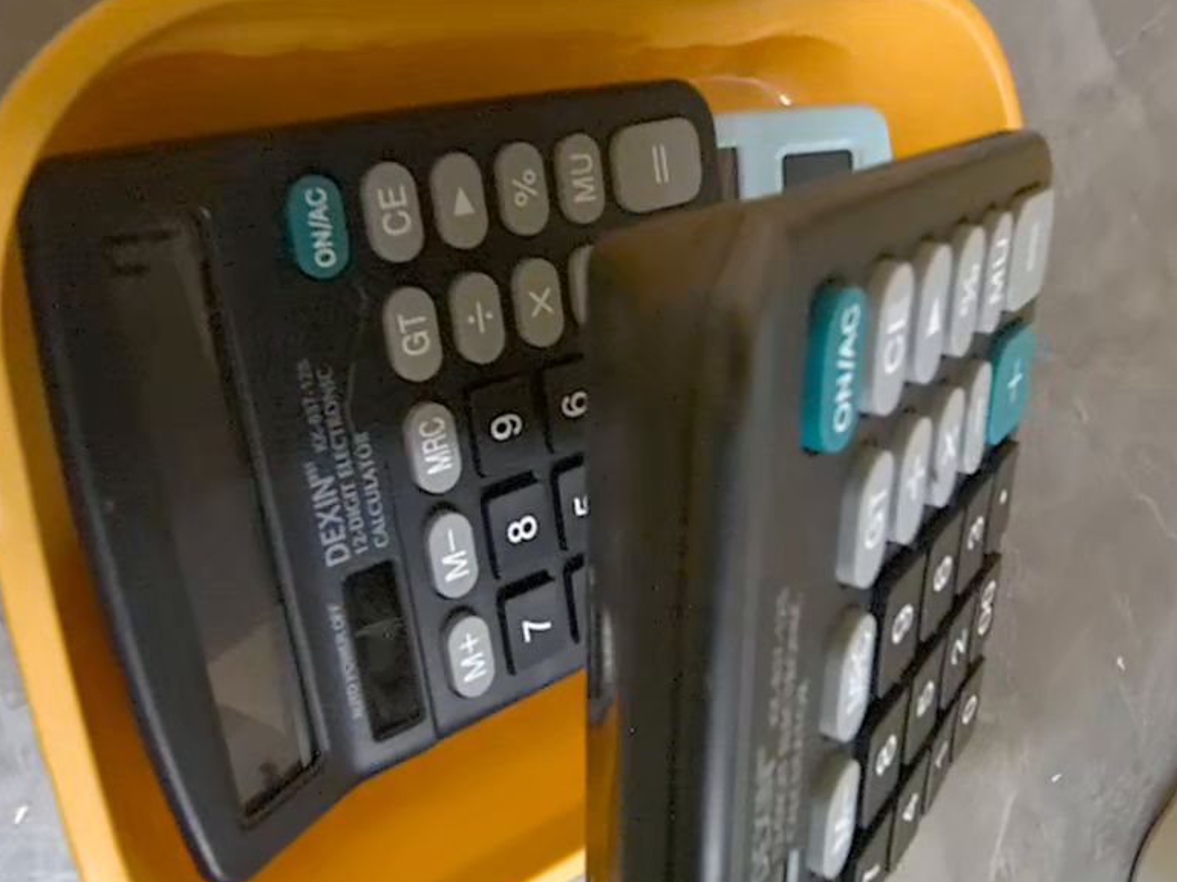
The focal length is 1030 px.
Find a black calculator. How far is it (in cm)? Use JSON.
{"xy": [308, 305], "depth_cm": 16.4}
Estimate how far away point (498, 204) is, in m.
0.18
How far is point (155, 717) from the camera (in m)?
0.16
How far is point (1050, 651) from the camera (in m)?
0.47
